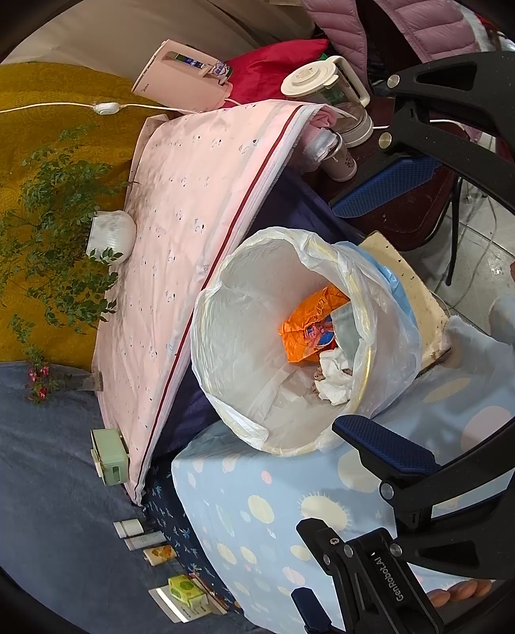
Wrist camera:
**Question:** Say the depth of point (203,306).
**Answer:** 33.6cm

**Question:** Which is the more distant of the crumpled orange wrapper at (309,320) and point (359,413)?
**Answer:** the crumpled orange wrapper at (309,320)

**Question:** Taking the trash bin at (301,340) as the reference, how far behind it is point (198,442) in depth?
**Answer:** 13.4cm

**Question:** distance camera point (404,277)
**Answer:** 38.4cm

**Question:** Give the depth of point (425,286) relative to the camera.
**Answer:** 35.7cm

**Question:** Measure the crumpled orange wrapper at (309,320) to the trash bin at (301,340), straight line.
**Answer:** 3.9cm

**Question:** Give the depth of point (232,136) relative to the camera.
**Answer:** 30.2cm

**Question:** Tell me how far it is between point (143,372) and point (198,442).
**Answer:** 24.9cm

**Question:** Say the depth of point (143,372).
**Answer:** 45.8cm

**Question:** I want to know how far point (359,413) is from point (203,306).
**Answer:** 24.5cm

